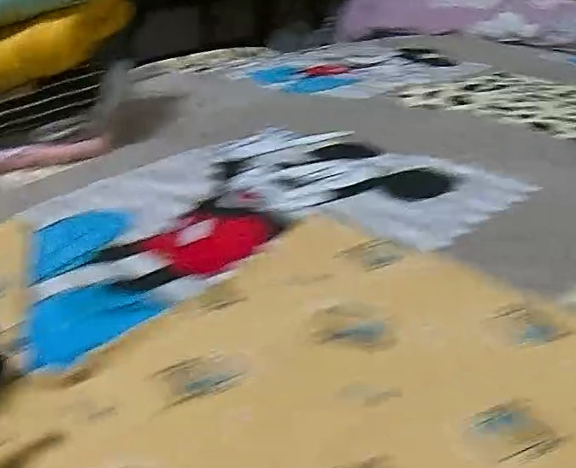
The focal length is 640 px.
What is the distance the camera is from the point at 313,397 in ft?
0.789

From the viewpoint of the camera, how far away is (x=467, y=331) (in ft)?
0.899

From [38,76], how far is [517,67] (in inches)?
27.53

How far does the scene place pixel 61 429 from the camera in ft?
0.771

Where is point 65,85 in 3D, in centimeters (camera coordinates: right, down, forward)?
(-21.3, -14.5, 56.9)

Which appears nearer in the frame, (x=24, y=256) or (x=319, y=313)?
(x=319, y=313)

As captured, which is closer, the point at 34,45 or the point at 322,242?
the point at 322,242

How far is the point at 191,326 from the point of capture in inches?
11.54

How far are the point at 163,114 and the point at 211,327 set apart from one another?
48.7 centimetres

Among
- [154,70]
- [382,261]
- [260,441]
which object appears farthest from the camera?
[154,70]

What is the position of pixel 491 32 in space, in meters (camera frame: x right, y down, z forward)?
(0.383, -0.416, 1.190)

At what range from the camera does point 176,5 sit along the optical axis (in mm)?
2039

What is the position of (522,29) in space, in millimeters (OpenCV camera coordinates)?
(434, -418, 1152)

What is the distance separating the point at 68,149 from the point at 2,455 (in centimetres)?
41.7

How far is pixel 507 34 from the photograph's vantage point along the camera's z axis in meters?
1.166

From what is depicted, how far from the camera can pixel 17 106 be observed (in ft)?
1.879

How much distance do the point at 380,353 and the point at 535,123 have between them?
1.468 ft

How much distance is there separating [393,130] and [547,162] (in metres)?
0.158

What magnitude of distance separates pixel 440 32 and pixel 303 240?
3.450ft

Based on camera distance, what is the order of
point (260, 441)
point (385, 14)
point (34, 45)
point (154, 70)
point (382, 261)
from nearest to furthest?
point (260, 441)
point (382, 261)
point (34, 45)
point (154, 70)
point (385, 14)

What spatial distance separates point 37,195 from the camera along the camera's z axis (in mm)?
512

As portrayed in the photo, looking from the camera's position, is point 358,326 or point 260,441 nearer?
point 260,441

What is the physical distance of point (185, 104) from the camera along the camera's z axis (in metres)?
0.762
